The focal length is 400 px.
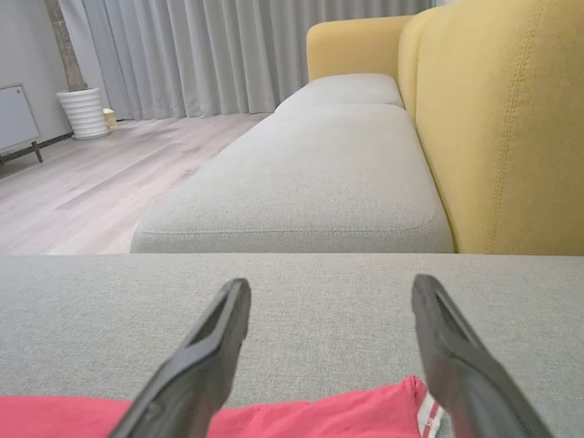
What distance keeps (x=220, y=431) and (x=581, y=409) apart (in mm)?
233

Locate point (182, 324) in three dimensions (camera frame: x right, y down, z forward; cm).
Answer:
(-9.9, 9.6, 36.6)

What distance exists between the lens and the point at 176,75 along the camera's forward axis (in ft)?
13.149

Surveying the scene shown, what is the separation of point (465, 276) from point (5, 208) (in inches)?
88.32

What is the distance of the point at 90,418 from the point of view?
267 mm

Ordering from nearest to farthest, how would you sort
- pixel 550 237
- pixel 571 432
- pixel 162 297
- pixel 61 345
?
pixel 571 432 < pixel 61 345 < pixel 162 297 < pixel 550 237

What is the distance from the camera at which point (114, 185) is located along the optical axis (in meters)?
2.182

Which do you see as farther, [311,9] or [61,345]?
[311,9]

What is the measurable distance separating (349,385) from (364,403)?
1.42 inches

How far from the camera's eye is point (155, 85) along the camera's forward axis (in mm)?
4084

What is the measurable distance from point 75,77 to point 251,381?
3.755 m

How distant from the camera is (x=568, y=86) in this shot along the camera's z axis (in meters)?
0.448

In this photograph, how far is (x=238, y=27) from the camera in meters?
3.725

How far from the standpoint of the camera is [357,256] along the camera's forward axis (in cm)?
47.5

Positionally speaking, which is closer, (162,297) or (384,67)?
(162,297)

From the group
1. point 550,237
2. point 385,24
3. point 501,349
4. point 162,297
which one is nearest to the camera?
point 501,349

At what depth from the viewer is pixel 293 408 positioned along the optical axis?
24.7 centimetres

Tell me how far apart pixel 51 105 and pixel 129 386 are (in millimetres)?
3737

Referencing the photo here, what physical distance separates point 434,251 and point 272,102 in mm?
3500

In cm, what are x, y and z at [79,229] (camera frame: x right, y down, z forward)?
(-84.7, 4.5, 167.8)

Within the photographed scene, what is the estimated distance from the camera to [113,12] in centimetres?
387.7

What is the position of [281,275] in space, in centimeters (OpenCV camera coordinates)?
(-1.1, 6.2, 43.6)

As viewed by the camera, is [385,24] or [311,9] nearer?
[385,24]
